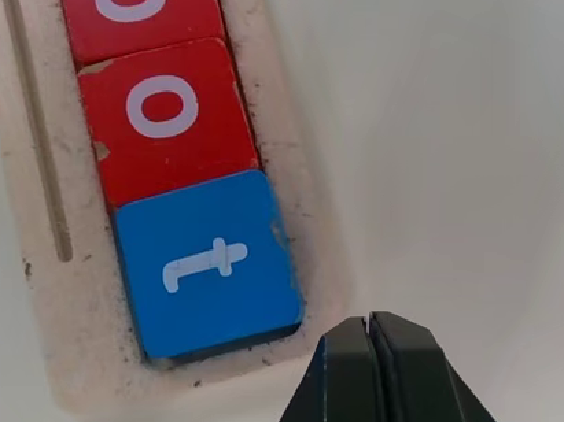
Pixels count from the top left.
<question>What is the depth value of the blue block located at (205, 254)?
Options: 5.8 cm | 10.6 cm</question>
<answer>10.6 cm</answer>
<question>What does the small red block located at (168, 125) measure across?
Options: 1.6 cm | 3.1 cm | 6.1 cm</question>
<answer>3.1 cm</answer>
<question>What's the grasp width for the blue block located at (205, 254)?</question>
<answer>3.2 cm.</answer>
